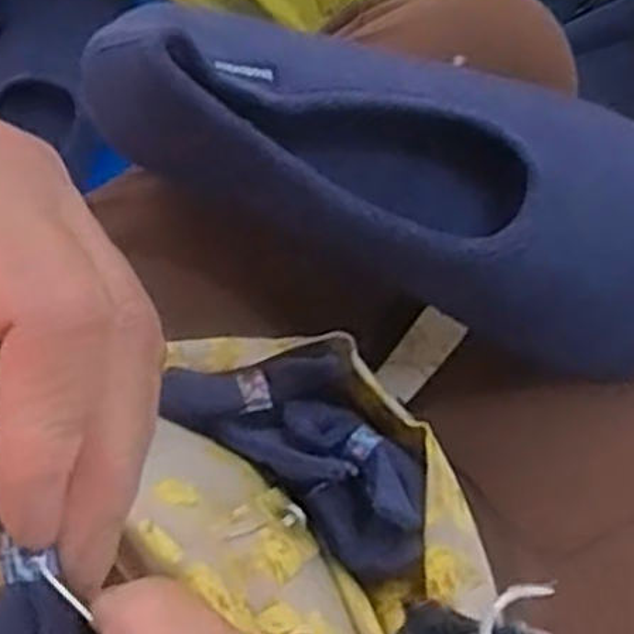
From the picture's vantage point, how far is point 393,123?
1.206 feet

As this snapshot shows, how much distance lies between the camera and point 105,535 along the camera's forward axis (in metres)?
0.198

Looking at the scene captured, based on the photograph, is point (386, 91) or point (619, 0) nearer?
point (386, 91)

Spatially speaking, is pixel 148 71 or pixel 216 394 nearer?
pixel 148 71

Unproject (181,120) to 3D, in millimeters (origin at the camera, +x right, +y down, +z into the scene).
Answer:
(-48, -70, 340)

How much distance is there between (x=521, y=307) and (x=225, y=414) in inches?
4.70

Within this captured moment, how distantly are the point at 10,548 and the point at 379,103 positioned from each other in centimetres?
23.0

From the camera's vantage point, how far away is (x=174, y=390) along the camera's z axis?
1.200ft

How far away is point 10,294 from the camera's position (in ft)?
0.582

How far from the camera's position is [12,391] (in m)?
0.179

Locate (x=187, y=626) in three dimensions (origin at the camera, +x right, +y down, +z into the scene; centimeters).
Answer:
(-2.2, 5.3, 17.1)

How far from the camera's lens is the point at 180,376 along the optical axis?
0.365 meters

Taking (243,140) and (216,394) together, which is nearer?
(243,140)

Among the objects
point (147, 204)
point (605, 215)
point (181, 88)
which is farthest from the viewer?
point (147, 204)

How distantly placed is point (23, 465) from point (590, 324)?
237 millimetres

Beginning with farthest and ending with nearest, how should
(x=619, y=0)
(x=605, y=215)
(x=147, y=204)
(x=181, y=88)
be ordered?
(x=619, y=0)
(x=147, y=204)
(x=605, y=215)
(x=181, y=88)

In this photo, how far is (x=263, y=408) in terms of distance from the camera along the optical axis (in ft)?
1.236

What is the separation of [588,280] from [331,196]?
3.91 inches

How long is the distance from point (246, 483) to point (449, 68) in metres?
0.180

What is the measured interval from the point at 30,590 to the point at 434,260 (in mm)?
202

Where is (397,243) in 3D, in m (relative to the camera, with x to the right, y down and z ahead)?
(0.029, -0.027, 0.349)

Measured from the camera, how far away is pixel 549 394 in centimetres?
38.6

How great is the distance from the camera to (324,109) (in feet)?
1.191
